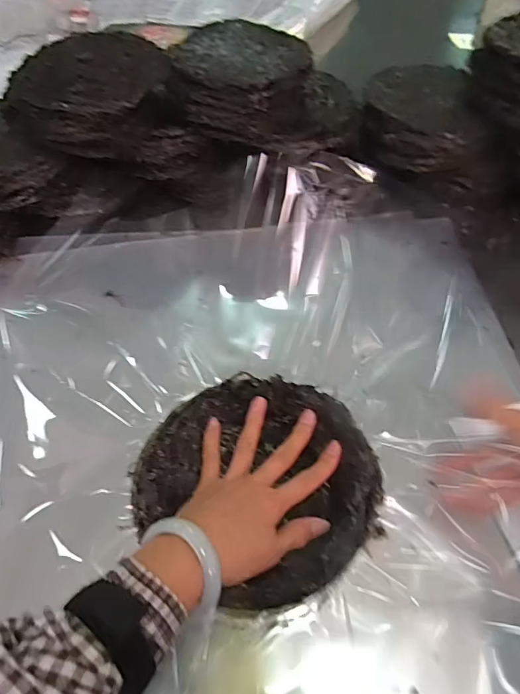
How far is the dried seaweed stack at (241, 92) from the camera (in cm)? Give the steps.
Edge pixels: (172, 66), (314, 66)
Physical size ~ 21.1 cm
Apparent size = 314 - 172 = 142 px
Focal length ~ 460 px
Depth = focal length * physical size / apparent size = 460 * 21.1 / 142 = 68.4 cm
